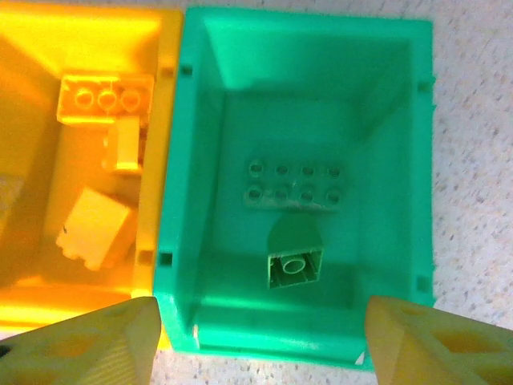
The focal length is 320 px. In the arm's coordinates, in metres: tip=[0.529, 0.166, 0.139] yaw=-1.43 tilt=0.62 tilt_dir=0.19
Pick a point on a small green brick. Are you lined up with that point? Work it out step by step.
Small green brick: at (292, 261)
Spot straight below the gripper: (267, 276)
Offset right in the picture ≈ 0.017 m
Offset up in the picture ≈ 0.010 m
Picture right, in the arm's axes = (cos(yaw), sin(yaw)) = (cos(-1.43), sin(-1.43)) = (0.140, -0.990)
Picture up, in the arm's axes = (-sin(yaw), cos(yaw)) = (0.990, 0.140)
Move = offset right * picture right + offset up * picture up = 0.017 * (0.140, -0.990) + 0.010 * (0.990, 0.140) = (0.012, -0.015) m
Goal = tip + move = (0.529, 0.166) + (0.012, -0.015) = (0.541, 0.151) m
Distance to move = sqrt(0.012^2 + (-0.015)^2) = 0.019 m
Lined up (within 0.02 m)? 0.019 < 0.02, so yes
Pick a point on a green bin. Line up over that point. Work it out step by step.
Green bin: at (171, 160)
Spot straight below the gripper: (267, 276)
Offset right in the picture ≈ -0.042 m
Offset up in the picture ≈ 0.059 m
Picture right, in the arm's axes = (cos(yaw), sin(yaw)) = (cos(-1.43), sin(-1.43)) = (0.140, -0.990)
Picture up, in the arm's axes = (-sin(yaw), cos(yaw)) = (0.990, 0.140)
Move = offset right * picture right + offset up * picture up = -0.042 * (0.140, -0.990) + 0.059 * (0.990, 0.140) = (0.053, 0.050) m
Goal = tip + move = (0.529, 0.166) + (0.053, 0.050) = (0.582, 0.216) m
Distance to move = sqrt(0.053^2 + 0.050^2) = 0.073 m
Lined up already (within 0.02 m)? 0.073 >= 0.02, so no
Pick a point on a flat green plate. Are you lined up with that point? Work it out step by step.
Flat green plate: at (292, 184)
Spot straight below the gripper: (267, 276)
Offset right in the picture ≈ 0.017 m
Offset up in the picture ≈ 0.059 m
Picture right, in the arm's axes = (cos(yaw), sin(yaw)) = (cos(-1.43), sin(-1.43)) = (0.140, -0.990)
Picture up, in the arm's axes = (-sin(yaw), cos(yaw)) = (0.990, 0.140)
Move = offset right * picture right + offset up * picture up = 0.017 * (0.140, -0.990) + 0.059 * (0.990, 0.140) = (0.061, -0.009) m
Goal = tip + move = (0.529, 0.166) + (0.061, -0.009) = (0.590, 0.157) m
Distance to move = sqrt(0.061^2 + (-0.009)^2) = 0.062 m
Lined up (within 0.02 m)? 0.062 >= 0.02, so no
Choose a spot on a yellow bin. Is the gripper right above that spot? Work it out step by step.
Yellow bin: at (32, 160)
Spot straight below the gripper: (267, 276)
Offset right in the picture ≈ -0.155 m
Offset up in the picture ≈ 0.075 m
Picture right, in the arm's axes = (cos(yaw), sin(yaw)) = (cos(-1.43), sin(-1.43)) = (0.140, -0.990)
Picture up, in the arm's axes = (-sin(yaw), cos(yaw)) = (0.990, 0.140)
Move = offset right * picture right + offset up * picture up = -0.155 * (0.140, -0.990) + 0.075 * (0.990, 0.140) = (0.053, 0.164) m
Goal = tip + move = (0.529, 0.166) + (0.053, 0.164) = (0.582, 0.330) m
Distance to move = sqrt(0.053^2 + 0.164^2) = 0.172 m
Lined up (within 0.02 m)? 0.172 >= 0.02, so no
